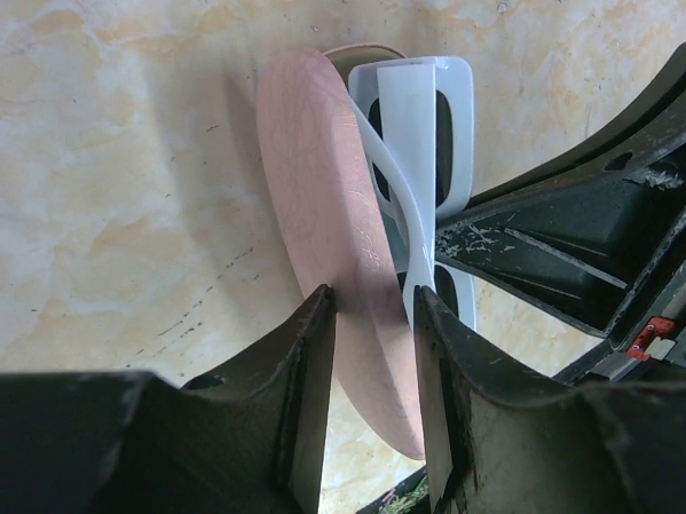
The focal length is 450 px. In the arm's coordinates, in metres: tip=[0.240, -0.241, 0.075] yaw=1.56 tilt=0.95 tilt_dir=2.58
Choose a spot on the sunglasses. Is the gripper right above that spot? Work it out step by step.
Sunglasses: at (415, 113)
Spot straight below the gripper: (375, 297)
Error right in the image ~ 0.016 m
Error up in the image ~ 0.061 m
Image right, in the arm's axes = (cos(yaw), sin(yaw)) = (cos(1.56), sin(1.56)) = (0.011, 1.000)
Image up, in the arm's axes = (-sin(yaw), cos(yaw)) = (-1.000, 0.011)
Move = error right * image right + error up * image up = 0.016 * (0.011, 1.000) + 0.061 * (-1.000, 0.011) = (-0.061, 0.017) m
Target = tip + move = (0.240, -0.241) + (-0.061, 0.017) = (0.179, -0.224) m
Length of the move = sqrt((-0.061)**2 + 0.017**2) = 0.063 m
Lined up (within 0.02 m)? 0.063 >= 0.02, so no
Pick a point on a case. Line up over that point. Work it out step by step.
Case: at (328, 216)
Spot straight below the gripper: (375, 297)
Error right in the image ~ -0.017 m
Error up in the image ~ 0.028 m
Image right, in the arm's axes = (cos(yaw), sin(yaw)) = (cos(1.56), sin(1.56)) = (0.011, 1.000)
Image up, in the arm's axes = (-sin(yaw), cos(yaw)) = (-1.000, 0.011)
Move = error right * image right + error up * image up = -0.017 * (0.011, 1.000) + 0.028 * (-1.000, 0.011) = (-0.028, -0.017) m
Target = tip + move = (0.240, -0.241) + (-0.028, -0.017) = (0.212, -0.258) m
Length of the move = sqrt((-0.028)**2 + (-0.017)**2) = 0.033 m
Lined up before the move (within 0.02 m)? 0.033 >= 0.02, so no
